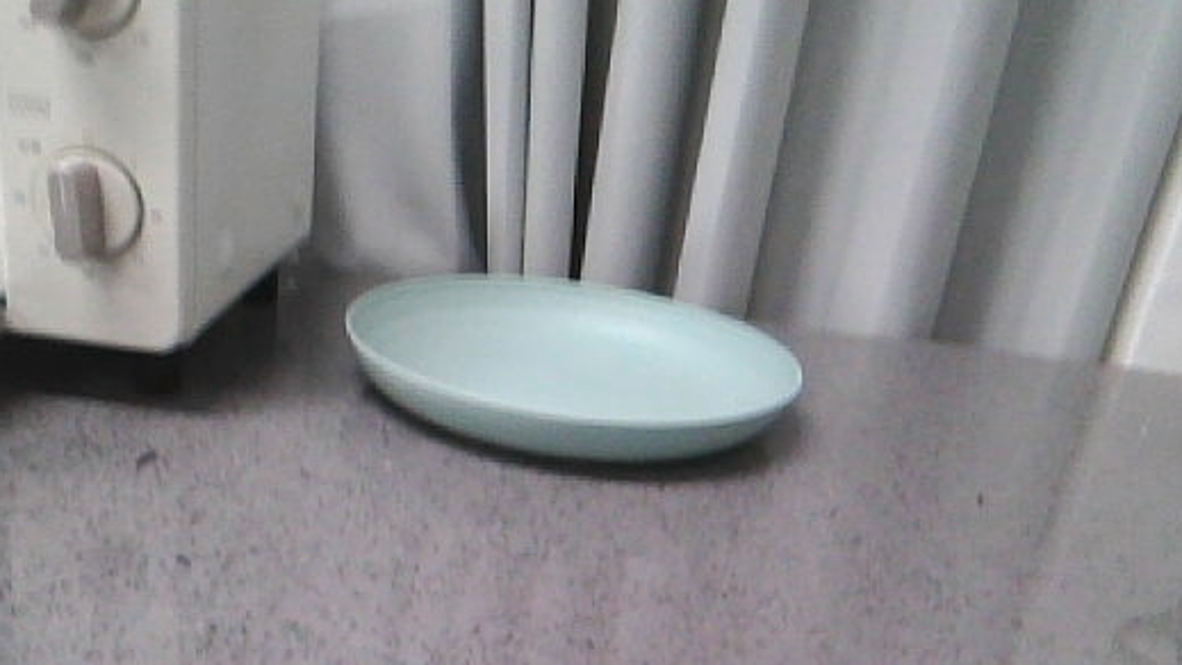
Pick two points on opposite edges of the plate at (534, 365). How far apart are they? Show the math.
Physical size ~ 19.4 cm
Edge pixels: (353, 347), (797, 392)
Apparent size = sqrt((797 - 353)**2 + (392 - 347)**2) = 446 px
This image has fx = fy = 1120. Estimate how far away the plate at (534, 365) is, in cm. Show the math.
Depth = focal length * physical size / apparent size = 1120 * 19.4 / 446 = 48.7 cm
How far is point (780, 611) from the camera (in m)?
0.358
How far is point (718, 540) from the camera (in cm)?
39.7
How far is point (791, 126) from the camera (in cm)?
66.1
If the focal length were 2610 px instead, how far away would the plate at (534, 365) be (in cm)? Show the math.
Depth = focal length * physical size / apparent size = 2610 * 19.4 / 446 = 113.5 cm
